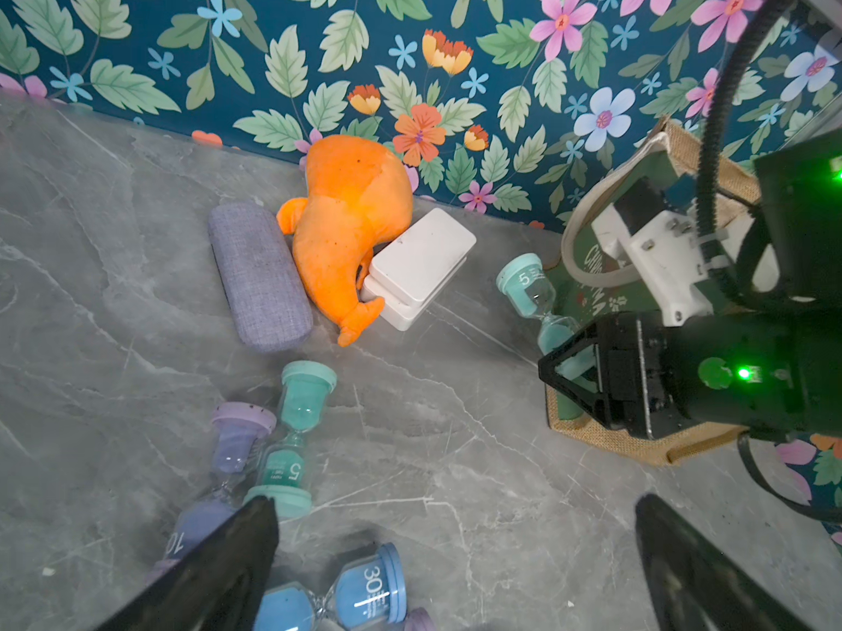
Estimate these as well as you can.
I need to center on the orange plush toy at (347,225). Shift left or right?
Left.

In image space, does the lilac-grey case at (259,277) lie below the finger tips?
No.

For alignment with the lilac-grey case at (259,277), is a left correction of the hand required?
Yes.

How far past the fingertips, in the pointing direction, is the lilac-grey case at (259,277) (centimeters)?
Approx. 23 centimeters.

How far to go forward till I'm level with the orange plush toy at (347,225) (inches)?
Approx. 12 inches.

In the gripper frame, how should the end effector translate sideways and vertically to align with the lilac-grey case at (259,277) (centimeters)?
Left by 18 centimeters, then down by 4 centimeters.

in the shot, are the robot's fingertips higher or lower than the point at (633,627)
Higher.

